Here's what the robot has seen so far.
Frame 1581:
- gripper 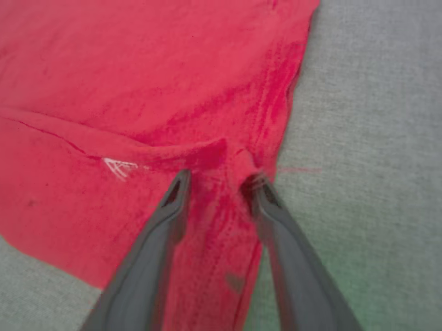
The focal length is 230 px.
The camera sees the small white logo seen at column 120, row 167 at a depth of 5.0 inches.
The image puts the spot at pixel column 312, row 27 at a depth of 5.6 inches.
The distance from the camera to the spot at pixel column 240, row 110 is 5.0 inches.
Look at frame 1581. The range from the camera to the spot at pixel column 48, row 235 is 4.8 inches.
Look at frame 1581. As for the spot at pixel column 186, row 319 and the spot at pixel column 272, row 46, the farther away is the spot at pixel column 272, row 46.
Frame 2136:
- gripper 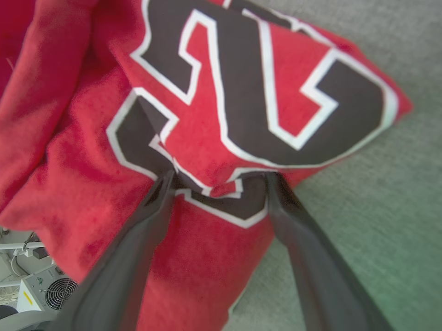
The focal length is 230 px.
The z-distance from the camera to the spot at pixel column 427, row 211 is 2.4 inches.
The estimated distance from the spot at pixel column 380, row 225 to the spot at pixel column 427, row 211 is 0.5 inches.
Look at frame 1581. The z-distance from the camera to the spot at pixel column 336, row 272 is 3.7 inches.
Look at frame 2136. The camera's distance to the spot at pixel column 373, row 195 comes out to 2.6 inches.
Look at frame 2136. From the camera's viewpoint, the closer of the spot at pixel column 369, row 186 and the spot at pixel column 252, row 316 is the spot at pixel column 369, row 186.
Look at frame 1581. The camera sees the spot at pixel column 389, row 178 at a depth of 4.1 inches.
